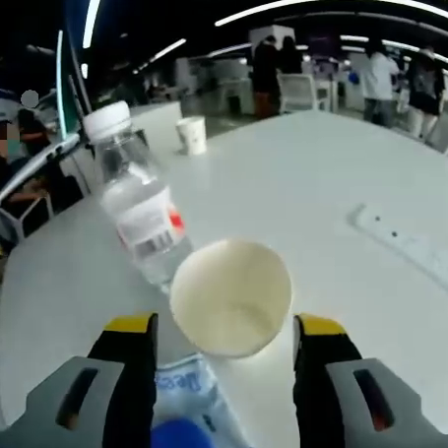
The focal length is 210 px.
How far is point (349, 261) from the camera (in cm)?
19.2
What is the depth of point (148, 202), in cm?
13.1
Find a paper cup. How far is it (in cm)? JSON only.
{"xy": [191, 129], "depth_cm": 42.7}
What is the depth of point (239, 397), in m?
0.116
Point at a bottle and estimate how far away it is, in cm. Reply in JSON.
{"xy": [135, 196], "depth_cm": 12.6}
